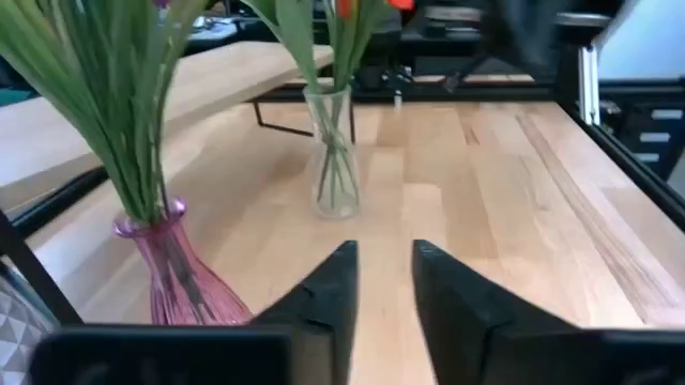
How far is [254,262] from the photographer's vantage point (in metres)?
0.35

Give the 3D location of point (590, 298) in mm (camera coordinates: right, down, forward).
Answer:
(208, 87, 291)

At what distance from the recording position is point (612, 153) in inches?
19.30

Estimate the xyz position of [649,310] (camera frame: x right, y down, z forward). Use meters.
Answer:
(0.246, 0.093, 0.279)

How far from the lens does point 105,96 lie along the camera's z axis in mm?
138

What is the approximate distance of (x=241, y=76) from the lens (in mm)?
385

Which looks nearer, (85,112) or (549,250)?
(85,112)

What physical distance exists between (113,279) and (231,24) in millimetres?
2156

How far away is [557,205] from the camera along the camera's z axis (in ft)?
1.31

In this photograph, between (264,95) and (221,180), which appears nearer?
(221,180)

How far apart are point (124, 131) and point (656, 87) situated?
83.6 cm

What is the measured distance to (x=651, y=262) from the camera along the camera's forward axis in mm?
320

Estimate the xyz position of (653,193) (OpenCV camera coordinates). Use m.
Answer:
(0.362, -0.004, 0.403)

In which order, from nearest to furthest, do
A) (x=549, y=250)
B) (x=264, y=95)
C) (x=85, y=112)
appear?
(x=85, y=112) < (x=549, y=250) < (x=264, y=95)

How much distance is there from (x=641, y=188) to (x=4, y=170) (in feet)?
2.03

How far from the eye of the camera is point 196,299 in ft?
0.67

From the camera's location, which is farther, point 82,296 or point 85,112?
point 82,296

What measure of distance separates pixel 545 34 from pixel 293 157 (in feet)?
1.17

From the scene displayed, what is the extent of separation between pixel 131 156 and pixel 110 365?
137 mm

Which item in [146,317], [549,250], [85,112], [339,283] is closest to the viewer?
[339,283]

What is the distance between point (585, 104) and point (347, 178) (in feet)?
1.52

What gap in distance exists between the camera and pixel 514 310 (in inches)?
2.46

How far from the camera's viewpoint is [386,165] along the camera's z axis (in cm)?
49.9
